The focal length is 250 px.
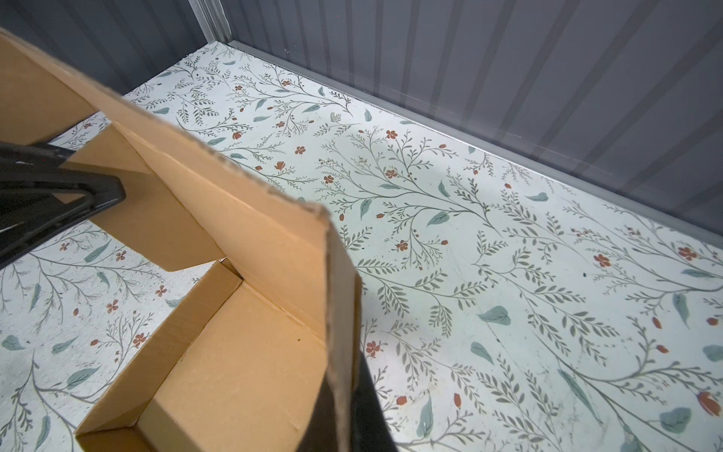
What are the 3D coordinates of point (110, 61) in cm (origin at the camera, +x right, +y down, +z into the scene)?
(-46.2, -28.8, 49.4)

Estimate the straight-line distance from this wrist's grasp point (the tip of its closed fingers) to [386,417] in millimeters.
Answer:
181

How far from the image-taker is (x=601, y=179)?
35.1 centimetres

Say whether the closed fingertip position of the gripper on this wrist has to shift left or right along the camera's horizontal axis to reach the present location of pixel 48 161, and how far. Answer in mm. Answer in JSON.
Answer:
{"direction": "left", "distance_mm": 149}

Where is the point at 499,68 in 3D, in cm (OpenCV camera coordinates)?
(20.0, -18.6, 33.4)

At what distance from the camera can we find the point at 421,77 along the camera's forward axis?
1.335 ft

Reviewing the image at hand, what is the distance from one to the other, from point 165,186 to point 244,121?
316 millimetres

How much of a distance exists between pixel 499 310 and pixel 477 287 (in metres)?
0.03

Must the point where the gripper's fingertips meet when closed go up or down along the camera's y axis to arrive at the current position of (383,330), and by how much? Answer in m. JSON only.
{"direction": "down", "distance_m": 0.058}

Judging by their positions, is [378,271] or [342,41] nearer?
[378,271]

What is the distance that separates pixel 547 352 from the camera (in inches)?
9.67

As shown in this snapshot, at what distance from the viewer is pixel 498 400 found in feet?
0.75

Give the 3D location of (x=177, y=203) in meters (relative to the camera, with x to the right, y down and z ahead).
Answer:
(-0.119, -0.010, 0.177)

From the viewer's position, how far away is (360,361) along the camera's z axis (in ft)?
0.28

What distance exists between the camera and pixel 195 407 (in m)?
0.23

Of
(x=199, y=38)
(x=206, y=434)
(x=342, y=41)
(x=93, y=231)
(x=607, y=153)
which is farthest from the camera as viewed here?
(x=199, y=38)

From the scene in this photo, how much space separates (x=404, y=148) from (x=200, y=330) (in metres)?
0.34

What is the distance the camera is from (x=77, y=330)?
28.3cm

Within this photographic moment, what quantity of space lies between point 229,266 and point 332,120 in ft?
0.91

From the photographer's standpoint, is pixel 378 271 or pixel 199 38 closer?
pixel 378 271

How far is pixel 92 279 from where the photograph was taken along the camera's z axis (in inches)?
12.29

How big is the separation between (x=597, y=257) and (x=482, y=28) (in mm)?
288

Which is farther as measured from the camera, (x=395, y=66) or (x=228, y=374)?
(x=395, y=66)

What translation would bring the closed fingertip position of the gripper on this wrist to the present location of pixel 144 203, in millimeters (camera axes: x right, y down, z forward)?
(-130, -60, 69)

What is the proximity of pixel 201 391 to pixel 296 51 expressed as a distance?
1.855ft

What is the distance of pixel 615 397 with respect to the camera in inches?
8.87

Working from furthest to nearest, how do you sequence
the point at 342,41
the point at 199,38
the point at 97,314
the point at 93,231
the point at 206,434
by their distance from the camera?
1. the point at 199,38
2. the point at 342,41
3. the point at 93,231
4. the point at 97,314
5. the point at 206,434
